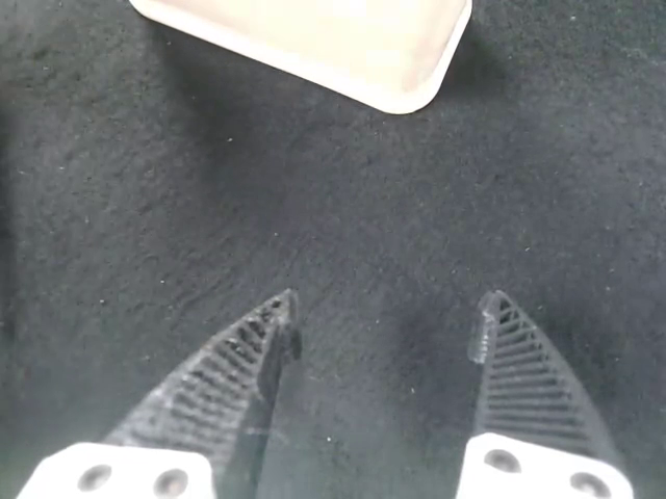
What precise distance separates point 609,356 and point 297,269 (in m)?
0.12

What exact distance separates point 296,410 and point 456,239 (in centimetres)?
9.0

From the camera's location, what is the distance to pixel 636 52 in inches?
8.28

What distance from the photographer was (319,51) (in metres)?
0.19

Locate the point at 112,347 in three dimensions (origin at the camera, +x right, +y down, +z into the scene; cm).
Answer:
(-8.7, 3.7, 17.7)

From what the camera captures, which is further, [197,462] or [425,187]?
[425,187]

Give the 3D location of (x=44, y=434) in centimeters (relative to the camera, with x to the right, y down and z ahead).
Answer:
(-10.9, 6.7, 16.9)

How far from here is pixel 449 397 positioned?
0.17 m

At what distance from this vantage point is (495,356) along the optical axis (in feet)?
0.35

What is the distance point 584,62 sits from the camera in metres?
0.21

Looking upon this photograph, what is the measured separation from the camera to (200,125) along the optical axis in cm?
19.8

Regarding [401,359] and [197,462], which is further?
[401,359]

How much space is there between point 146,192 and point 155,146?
2.1 centimetres

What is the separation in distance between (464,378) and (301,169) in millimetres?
104

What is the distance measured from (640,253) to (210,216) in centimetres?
17.2

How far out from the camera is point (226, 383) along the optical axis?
0.318 feet

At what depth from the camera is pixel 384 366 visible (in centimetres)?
17.6

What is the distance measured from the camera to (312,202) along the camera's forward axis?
0.19 meters

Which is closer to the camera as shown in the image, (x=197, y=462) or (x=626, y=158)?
(x=197, y=462)

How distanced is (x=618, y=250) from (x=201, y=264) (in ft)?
0.54

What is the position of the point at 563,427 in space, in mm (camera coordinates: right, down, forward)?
(40, 32, 86)
